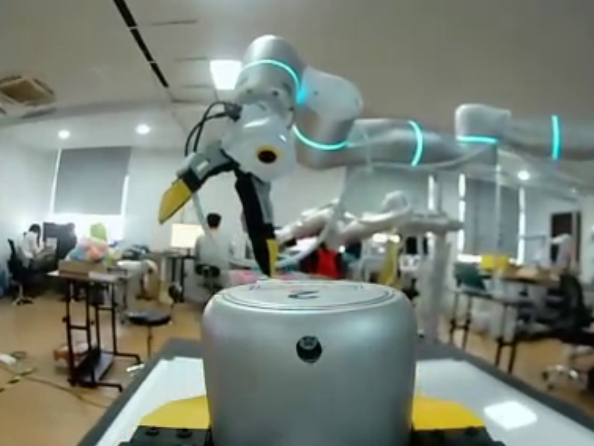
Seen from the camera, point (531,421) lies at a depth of 31.0 cm.
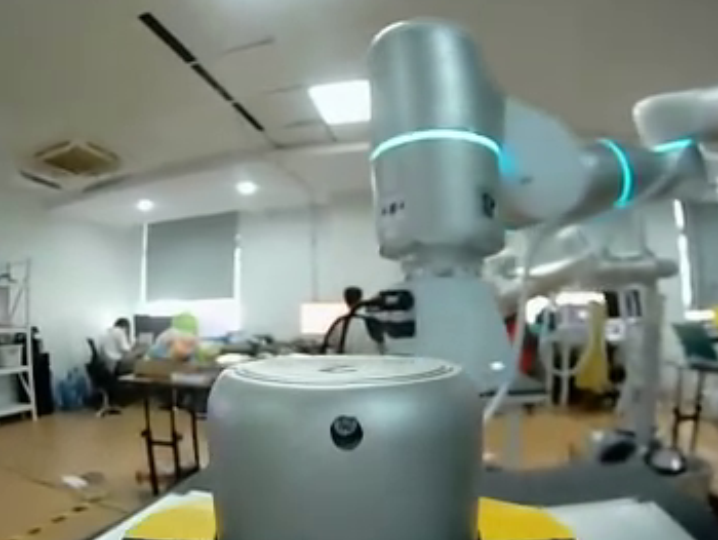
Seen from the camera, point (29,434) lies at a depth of 294.9 cm.
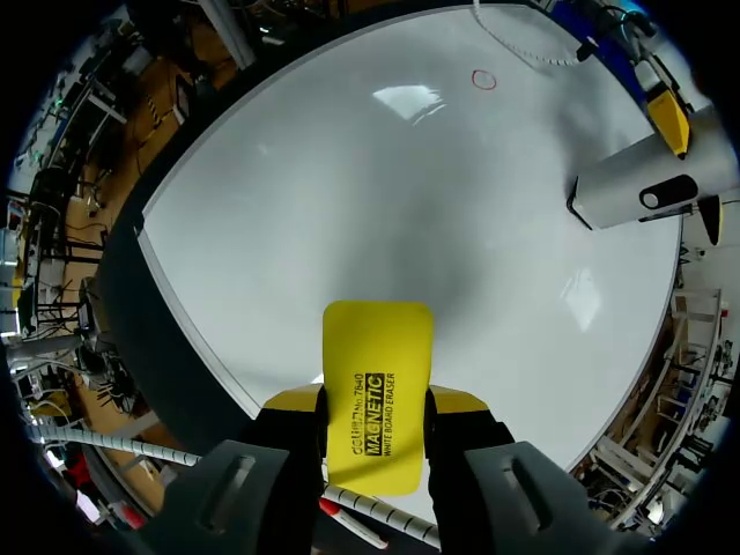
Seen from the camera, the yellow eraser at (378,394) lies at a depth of 9.0 cm.
